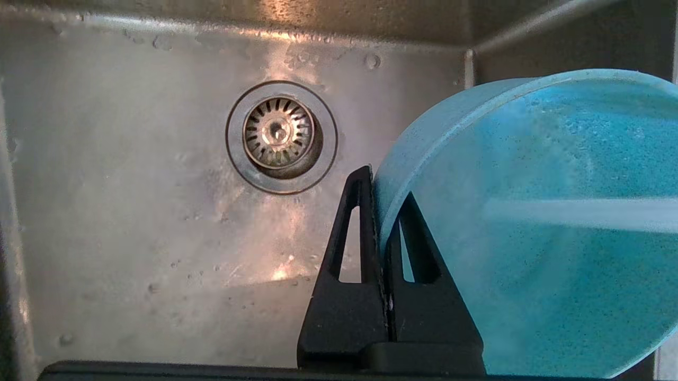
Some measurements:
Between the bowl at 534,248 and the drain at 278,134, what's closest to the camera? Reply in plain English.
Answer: In this photo, of the bowl at 534,248 and the drain at 278,134, the one closer to the camera is the bowl.
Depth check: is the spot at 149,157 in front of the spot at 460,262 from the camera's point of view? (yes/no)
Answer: no
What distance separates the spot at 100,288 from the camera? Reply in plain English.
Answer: The spot at 100,288 is at a depth of 0.306 m.
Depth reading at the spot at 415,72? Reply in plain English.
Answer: The distance from the camera to the spot at 415,72 is 0.398 m.
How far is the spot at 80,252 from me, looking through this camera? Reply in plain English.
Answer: The spot at 80,252 appears at a camera distance of 0.296 m.
